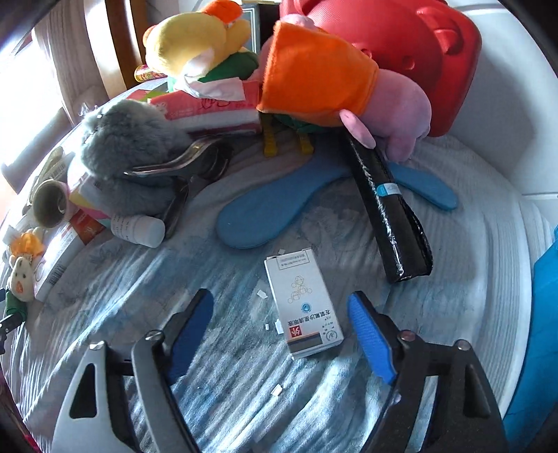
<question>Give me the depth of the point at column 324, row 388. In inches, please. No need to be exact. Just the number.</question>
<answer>4</answer>
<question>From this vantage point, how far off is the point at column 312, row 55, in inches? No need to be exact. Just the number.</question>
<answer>4</answer>
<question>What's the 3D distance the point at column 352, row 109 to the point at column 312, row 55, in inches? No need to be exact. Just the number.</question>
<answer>2</answer>
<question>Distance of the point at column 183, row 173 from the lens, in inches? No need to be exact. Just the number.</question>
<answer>6</answer>
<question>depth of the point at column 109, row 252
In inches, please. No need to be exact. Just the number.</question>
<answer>6</answer>
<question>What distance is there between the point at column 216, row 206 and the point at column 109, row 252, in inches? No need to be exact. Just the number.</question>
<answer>5</answer>
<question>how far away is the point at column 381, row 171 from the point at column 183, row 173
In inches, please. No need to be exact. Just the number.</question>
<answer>6</answer>
